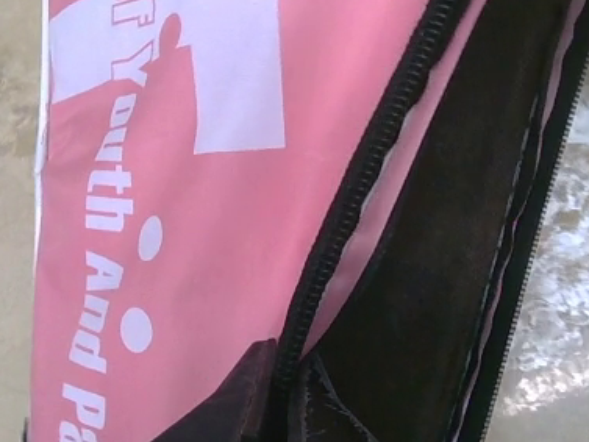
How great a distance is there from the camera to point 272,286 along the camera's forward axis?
14.1cm

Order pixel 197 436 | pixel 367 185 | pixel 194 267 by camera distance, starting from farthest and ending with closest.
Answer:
1. pixel 194 267
2. pixel 367 185
3. pixel 197 436

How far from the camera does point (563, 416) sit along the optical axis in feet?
0.645

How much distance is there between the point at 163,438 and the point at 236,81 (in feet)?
0.300

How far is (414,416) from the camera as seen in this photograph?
8.12 inches

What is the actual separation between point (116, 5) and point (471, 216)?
12.8 centimetres

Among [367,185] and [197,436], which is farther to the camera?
[367,185]

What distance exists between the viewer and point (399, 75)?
0.125m

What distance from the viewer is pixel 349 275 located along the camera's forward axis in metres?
0.129

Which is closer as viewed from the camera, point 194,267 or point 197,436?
point 197,436

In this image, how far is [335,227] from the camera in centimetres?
12.6

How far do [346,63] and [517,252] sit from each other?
0.102 metres

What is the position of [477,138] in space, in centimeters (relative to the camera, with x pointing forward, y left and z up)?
(19.9, -6.0, 2.7)

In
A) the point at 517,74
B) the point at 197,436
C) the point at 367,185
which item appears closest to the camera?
the point at 197,436

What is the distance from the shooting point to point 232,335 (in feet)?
0.489

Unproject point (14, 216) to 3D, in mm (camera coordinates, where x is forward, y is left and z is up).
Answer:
(252, 114, 2)

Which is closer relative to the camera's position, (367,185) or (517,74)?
(367,185)

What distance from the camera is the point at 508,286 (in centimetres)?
20.2

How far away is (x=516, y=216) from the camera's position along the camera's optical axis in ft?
0.663

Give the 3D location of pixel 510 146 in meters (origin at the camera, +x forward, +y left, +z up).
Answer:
(0.197, -0.070, 0.024)

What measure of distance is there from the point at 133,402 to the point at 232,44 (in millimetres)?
100

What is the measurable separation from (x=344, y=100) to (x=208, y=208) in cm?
4.5

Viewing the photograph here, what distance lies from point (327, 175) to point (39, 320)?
0.116 metres
